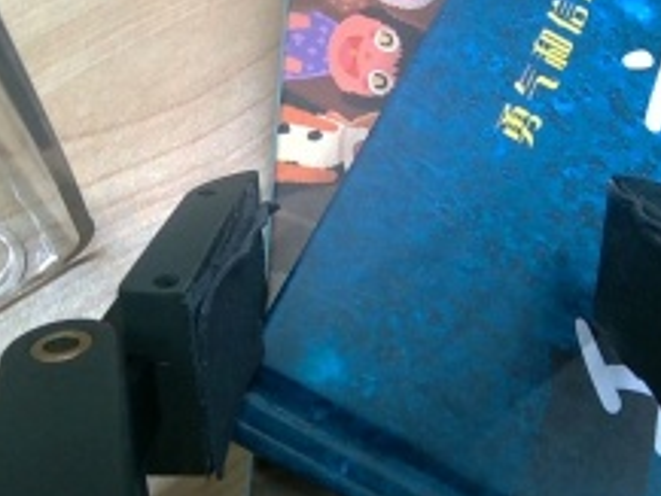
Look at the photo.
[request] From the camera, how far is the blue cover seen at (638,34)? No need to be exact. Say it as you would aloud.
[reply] one hundred twenty-four millimetres
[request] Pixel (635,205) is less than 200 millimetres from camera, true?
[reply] yes
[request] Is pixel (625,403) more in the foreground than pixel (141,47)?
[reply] yes
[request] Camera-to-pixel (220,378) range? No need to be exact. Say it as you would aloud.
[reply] seventy-five millimetres
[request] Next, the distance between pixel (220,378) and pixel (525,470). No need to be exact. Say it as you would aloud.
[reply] forty-three millimetres
